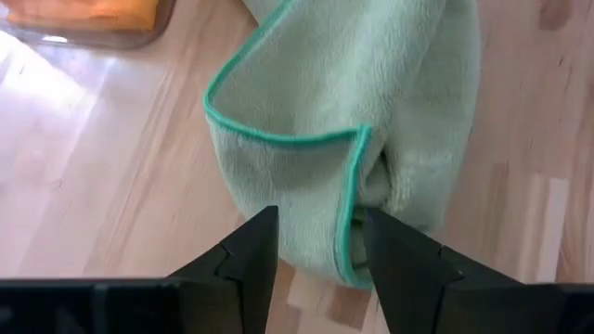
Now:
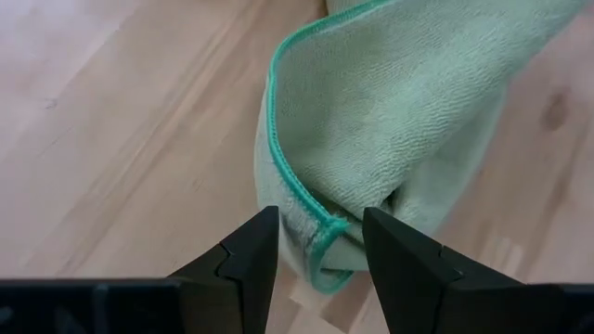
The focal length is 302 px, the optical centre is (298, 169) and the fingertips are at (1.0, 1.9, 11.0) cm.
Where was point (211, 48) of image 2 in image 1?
[163, 96]
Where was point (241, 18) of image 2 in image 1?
[182, 60]
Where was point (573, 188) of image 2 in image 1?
out of view
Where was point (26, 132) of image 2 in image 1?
[45, 210]
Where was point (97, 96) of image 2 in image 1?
[88, 166]
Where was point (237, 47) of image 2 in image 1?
[184, 86]
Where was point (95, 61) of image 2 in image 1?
[81, 140]
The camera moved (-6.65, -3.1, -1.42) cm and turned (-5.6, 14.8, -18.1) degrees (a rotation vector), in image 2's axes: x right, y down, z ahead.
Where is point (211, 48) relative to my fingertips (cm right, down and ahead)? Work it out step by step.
Match in image 1: (163, 96)
Lens distortion: small
Corrected for the turn = (163, 96) rotated by (5.6, -14.8, 18.1) degrees = (91, -11)
Shift in x = 91 − 211 = -120 px
Pixels from centre = 91 − 298 = -207 px
Depth = (focal length × move right − pixels from centre × move ahead) / shift = (302 × (-6.65) − (-207) × (-1.42)) / (-120) = (-2008.3 − 293.94) / (-120) = -2302.24 / (-120) = 19.2 cm
Right of the camera = (x − centre x) × depth / focal length = (211 − 298) × 19.2 / 302 = -5.5 cm
Down from the camera = (y − centre y) × depth / focal length = (48 − 169) × 19.2 / 302 = -7.7 cm
Offset = (right, down, depth) − fingertips = (-5.5, -7.7, 19.2) − (1.0, 1.9, 11.0) = (-6.5, -9.6, 8.2) cm
Is that point where the fingertips would close? no
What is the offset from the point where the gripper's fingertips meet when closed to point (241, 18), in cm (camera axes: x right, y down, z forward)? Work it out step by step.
Match in image 1: (182, 60)
Lens distortion: small
Corrected for the turn = (182, 60) rotated by (5.6, -14.8, 18.1) degrees = (128, -43)
Shift in x = 128 − 241 = -113 px
Pixels from centre = 128 − 298 = -170 px
Depth = (focal length × move right − pixels from centre × move ahead) / shift = (302 × (-6.65) − (-170) × (-1.42)) / (-113) = (-2008.3 − 241.4) / (-113) = -2249.7 / (-113) = 19.9 cm
Right of the camera ≈ -3.8 cm
Down from the camera ≈ -10.1 cm
Offset = (right, down, depth) − fingertips = (-3.8, -10.1, 19.9) − (1.0, 1.9, 11.0) = (-4.8, -12.0, 8.9) cm
Is that point where the fingertips would close? no
